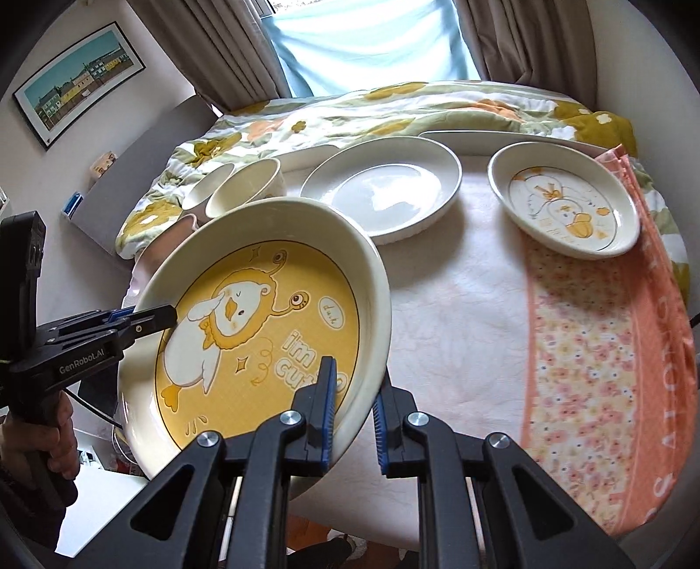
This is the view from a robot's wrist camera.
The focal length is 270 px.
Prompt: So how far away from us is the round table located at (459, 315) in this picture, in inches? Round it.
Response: The camera is 8 in from the round table located at (459, 315).

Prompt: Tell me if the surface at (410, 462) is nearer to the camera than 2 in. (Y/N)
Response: N

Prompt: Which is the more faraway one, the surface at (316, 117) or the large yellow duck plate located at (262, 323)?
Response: The surface at (316, 117) lies farther out.

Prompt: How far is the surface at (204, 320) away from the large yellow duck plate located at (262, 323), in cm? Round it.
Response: They're about 5 cm apart.

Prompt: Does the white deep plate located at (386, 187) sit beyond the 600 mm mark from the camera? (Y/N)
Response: N

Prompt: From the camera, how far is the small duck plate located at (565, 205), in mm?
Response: Somewhere near 205 mm.

